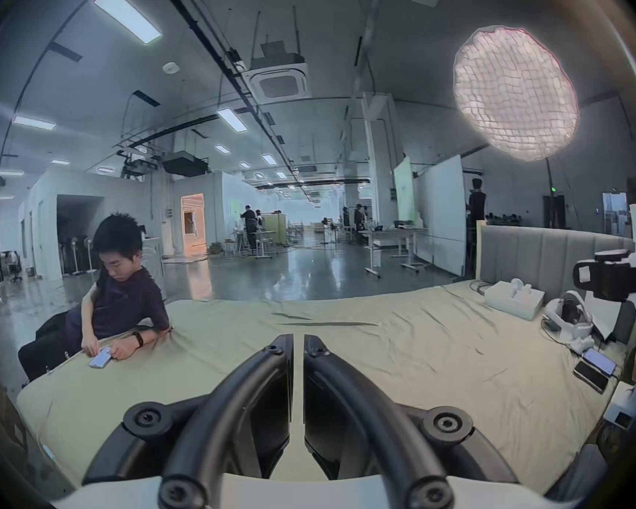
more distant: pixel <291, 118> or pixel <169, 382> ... pixel <291, 118>
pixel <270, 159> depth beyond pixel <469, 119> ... 6.11m
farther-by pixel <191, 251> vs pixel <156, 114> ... 3.12m
